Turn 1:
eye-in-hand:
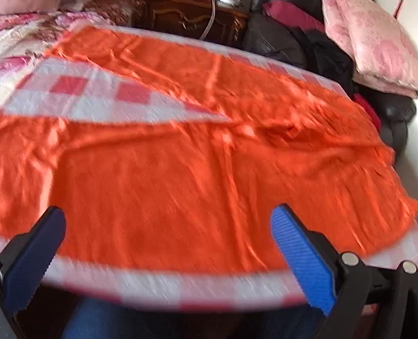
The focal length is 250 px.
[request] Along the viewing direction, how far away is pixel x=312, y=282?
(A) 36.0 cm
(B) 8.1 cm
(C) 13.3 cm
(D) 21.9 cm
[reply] (B) 8.1 cm
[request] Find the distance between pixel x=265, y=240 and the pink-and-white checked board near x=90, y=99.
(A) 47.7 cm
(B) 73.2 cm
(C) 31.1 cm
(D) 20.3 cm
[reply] (C) 31.1 cm
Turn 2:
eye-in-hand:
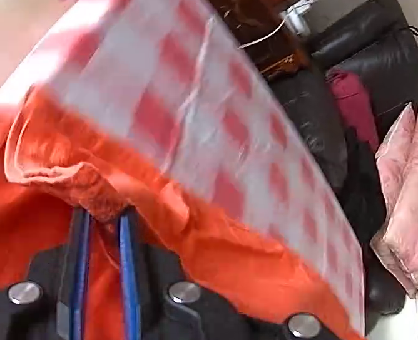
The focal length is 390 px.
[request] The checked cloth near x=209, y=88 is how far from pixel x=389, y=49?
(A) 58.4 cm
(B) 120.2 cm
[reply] (B) 120.2 cm
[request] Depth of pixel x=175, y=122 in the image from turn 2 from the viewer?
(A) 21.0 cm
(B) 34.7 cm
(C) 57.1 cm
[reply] (B) 34.7 cm
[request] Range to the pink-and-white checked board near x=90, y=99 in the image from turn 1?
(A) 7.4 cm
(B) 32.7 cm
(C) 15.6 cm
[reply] (B) 32.7 cm
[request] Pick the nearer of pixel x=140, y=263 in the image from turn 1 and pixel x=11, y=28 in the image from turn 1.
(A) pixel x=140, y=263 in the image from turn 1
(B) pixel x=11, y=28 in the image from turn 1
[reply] (A) pixel x=140, y=263 in the image from turn 1
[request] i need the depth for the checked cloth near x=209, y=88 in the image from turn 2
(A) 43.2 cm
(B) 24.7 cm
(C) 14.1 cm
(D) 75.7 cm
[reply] (A) 43.2 cm
